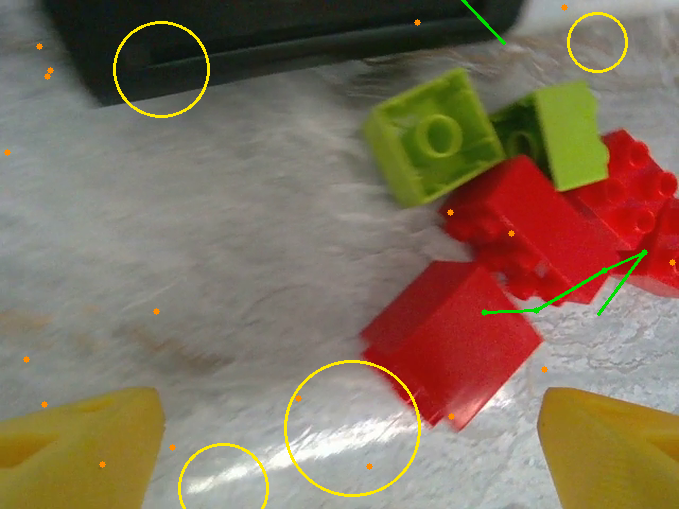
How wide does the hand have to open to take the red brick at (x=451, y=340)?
about 4.2 centimetres

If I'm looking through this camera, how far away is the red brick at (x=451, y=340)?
about 11.6 centimetres

